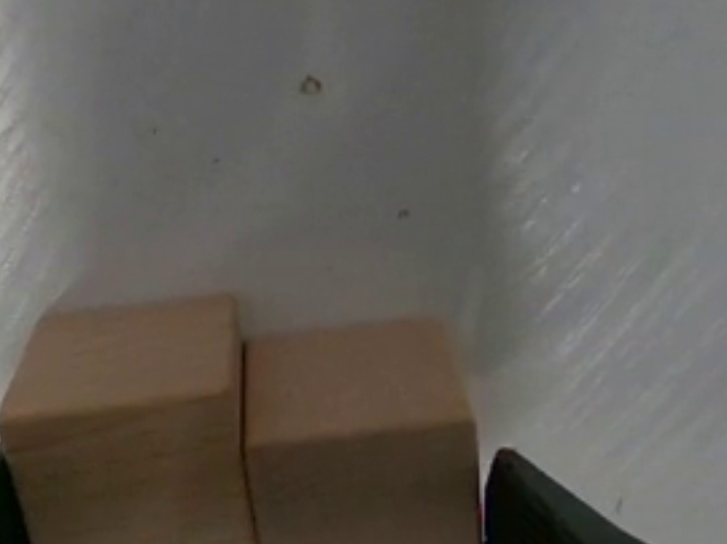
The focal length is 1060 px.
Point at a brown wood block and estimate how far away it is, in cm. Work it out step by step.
Location: (122, 410)
Endpoints: (10, 460), (240, 436)
Apparent size = √((240 − 10)² + (460 − 436)²) = 231 px
Physical size ≈ 2.9 cm
Depth = focal length × physical size ÷ apparent size = 1060 × 2.9 ÷ 231 = 13.3 cm
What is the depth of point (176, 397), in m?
0.131
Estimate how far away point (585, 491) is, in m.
0.174
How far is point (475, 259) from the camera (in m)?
0.154
